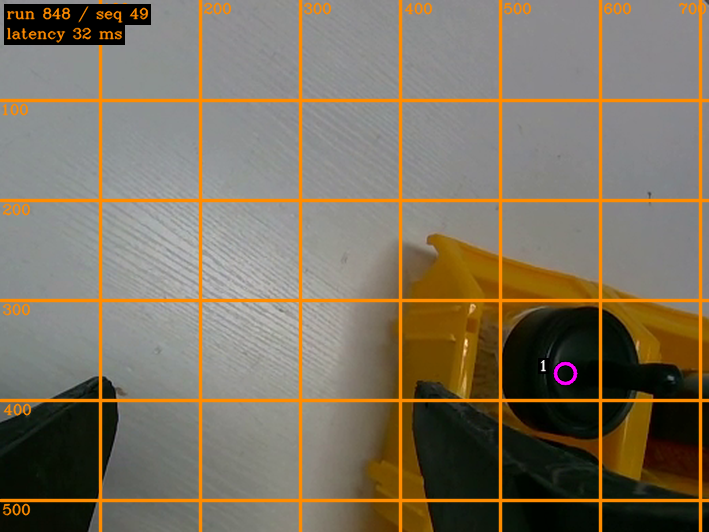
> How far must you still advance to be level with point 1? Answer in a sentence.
Along the tool axis, point 1 sits beyond the tool tip by 56mm.
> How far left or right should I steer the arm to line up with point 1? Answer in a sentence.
Measured left/right from the fingertips, point 1 sits 133mm right.
